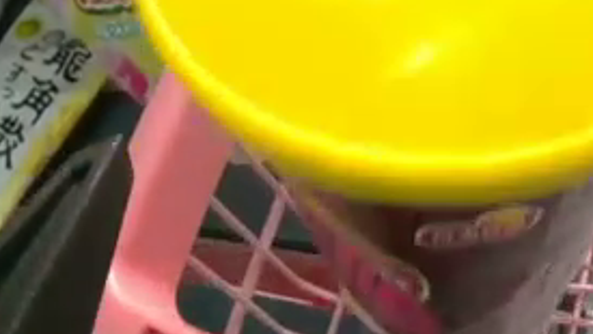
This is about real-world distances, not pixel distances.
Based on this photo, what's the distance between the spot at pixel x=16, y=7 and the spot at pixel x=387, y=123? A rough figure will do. 25 inches.
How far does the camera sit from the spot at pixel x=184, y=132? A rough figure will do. 8 inches.
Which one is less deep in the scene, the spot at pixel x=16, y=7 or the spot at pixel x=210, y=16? The spot at pixel x=210, y=16.
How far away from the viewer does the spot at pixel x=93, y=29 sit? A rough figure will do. 16 inches.
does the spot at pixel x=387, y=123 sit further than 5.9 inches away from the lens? No.
